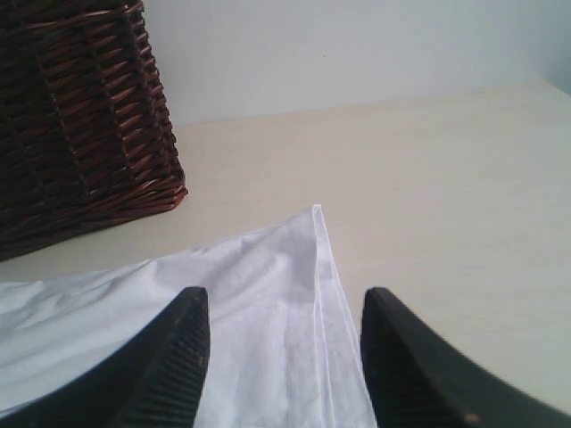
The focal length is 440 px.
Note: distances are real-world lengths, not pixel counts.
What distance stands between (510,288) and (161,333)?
1.083 feet

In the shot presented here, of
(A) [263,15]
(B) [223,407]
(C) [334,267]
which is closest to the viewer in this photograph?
(B) [223,407]

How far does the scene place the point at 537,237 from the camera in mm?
390

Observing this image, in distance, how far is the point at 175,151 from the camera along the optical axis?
47.6 cm

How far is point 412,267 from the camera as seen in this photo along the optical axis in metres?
0.38

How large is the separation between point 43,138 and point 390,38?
0.45 m

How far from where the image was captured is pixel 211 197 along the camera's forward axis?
1.641ft

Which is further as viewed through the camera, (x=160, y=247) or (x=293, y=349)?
(x=160, y=247)

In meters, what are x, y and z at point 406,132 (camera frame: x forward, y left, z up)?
(0.581, -0.161, 0.083)

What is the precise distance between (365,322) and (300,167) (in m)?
0.43

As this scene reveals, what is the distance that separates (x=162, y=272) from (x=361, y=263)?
18.0 cm

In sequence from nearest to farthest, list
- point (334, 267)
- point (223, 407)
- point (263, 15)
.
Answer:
point (223, 407) < point (334, 267) < point (263, 15)

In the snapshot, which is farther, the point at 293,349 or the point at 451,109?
the point at 451,109

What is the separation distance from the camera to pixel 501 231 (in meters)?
0.40

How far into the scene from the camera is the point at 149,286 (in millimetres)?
389

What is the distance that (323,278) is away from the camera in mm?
376

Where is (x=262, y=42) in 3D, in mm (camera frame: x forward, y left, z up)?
(608, 29, 211)

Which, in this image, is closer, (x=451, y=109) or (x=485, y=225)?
(x=485, y=225)

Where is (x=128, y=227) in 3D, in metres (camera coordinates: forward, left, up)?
(0.467, 0.164, -0.034)

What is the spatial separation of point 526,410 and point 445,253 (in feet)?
1.11

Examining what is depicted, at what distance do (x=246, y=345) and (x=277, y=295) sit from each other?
2.06 inches

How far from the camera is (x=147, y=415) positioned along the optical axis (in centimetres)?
7.0

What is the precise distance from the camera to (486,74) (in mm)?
649
